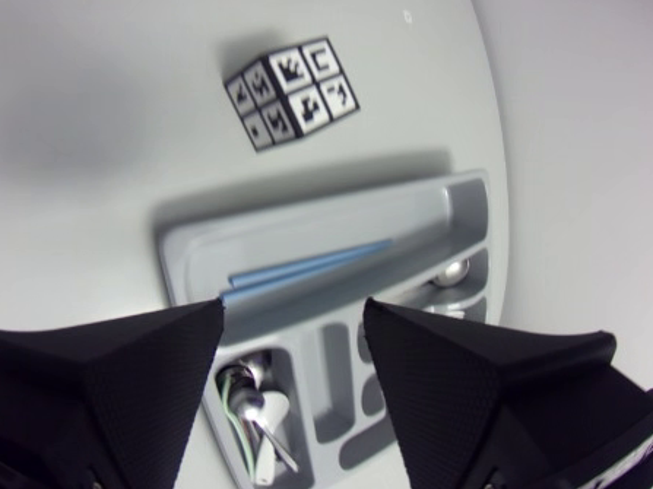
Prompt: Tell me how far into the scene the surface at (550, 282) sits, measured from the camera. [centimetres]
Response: About 54.4 centimetres

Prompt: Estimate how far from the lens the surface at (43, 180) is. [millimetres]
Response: About 145 millimetres

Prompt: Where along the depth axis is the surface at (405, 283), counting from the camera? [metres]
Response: About 0.283 metres

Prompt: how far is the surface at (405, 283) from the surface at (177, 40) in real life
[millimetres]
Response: About 268 millimetres

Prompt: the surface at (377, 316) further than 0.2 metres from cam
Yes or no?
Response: No

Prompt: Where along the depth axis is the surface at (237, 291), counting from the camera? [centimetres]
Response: About 23.5 centimetres

